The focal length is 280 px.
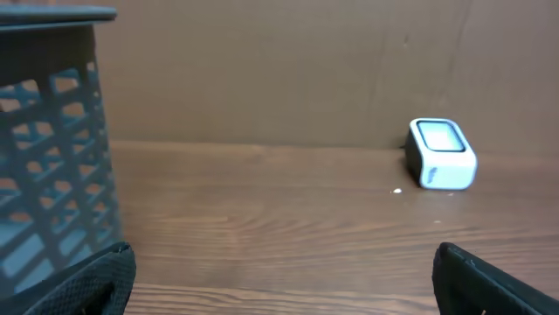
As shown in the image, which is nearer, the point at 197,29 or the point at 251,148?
the point at 197,29

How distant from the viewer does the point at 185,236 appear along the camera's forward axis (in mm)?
390

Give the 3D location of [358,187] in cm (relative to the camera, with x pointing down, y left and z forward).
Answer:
(5.1, -13.7, 50.2)

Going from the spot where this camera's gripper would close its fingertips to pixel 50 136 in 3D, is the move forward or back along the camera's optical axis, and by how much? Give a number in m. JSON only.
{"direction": "forward", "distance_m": 0.093}

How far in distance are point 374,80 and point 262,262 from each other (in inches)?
16.76

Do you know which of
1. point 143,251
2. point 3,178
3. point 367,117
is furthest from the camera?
point 367,117

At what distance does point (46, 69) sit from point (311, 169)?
0.437 metres

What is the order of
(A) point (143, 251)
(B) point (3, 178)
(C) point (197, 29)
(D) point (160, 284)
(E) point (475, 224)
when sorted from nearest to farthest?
(B) point (3, 178), (D) point (160, 284), (A) point (143, 251), (E) point (475, 224), (C) point (197, 29)

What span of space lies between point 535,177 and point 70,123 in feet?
2.392

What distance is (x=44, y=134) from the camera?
191 millimetres

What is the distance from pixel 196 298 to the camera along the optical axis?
30.7cm

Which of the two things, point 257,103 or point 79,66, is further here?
point 257,103

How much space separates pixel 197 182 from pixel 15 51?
1.199 feet

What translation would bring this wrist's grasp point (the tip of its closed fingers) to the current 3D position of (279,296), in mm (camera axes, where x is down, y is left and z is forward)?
(118, 1, 217)

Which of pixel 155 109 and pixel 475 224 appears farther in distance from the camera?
pixel 155 109

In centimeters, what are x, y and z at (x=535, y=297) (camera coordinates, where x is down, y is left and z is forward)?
(3.0, -5.5, 6.1)

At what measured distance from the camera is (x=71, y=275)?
0.071 metres

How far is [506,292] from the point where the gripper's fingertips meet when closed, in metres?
0.061

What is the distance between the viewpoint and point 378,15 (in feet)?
1.726

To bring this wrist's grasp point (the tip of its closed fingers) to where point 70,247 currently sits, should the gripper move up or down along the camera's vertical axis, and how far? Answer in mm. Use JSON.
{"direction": "down", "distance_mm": 35}

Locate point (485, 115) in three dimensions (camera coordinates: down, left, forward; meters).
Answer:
(-0.093, -0.436, 0.600)

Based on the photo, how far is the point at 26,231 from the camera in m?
0.176

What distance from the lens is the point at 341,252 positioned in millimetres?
370

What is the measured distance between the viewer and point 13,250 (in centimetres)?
16.9

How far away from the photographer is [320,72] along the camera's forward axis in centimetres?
57.9

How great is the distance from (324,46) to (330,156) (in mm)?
221

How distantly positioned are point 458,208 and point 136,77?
0.665 metres
